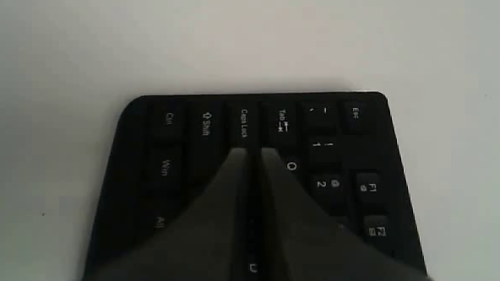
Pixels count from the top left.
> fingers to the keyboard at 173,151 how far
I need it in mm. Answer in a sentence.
The gap between the jaw tips and the keyboard at 173,151 is about 82 millimetres.
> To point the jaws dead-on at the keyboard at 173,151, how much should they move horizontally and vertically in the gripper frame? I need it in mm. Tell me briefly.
Shift 35 millimetres left and 24 millimetres down.
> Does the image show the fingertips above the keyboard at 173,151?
No.
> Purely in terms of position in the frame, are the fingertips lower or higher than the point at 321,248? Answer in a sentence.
In the frame, the fingertips appear higher than the point at 321,248.
